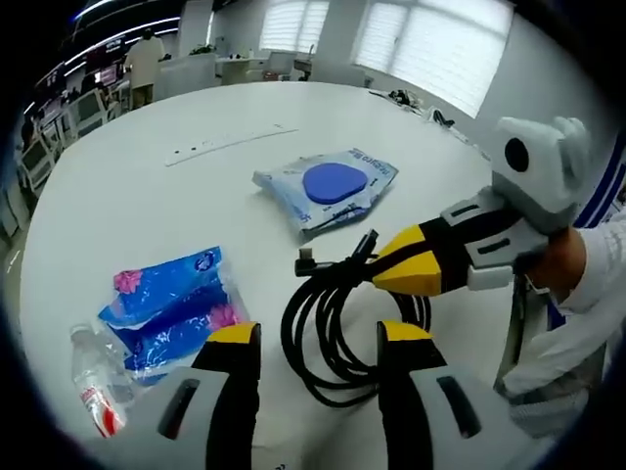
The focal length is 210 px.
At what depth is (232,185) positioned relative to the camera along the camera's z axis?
0.860 ft

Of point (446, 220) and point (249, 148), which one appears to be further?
point (249, 148)

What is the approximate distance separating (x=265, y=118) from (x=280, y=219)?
33.9 centimetres

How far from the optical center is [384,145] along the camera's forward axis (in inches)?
18.74

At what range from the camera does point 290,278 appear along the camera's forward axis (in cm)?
19.6

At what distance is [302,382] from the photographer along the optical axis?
13.5 centimetres

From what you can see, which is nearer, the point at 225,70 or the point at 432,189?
the point at 432,189

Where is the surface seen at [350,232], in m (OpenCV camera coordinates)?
(0.039, -0.001, 0.252)

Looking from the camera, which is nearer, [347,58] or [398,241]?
[398,241]

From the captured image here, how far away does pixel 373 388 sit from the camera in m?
0.137

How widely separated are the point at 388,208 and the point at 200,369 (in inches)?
11.96

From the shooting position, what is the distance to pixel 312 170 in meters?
0.293

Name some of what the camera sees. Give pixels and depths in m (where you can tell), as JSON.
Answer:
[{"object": "clear bottle", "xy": [92, 384]}, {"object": "white table", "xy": [147, 196], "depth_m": 0.216}, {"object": "coiled black cable", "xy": [337, 323]}, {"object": "dark blue disc", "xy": [328, 186], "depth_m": 0.275}]

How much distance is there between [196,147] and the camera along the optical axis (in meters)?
0.310

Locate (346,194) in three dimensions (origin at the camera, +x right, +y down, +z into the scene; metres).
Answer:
(0.038, -0.053, 0.276)

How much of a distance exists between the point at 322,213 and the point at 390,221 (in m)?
0.107

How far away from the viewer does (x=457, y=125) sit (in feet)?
5.222

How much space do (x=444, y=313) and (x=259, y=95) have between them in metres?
0.787
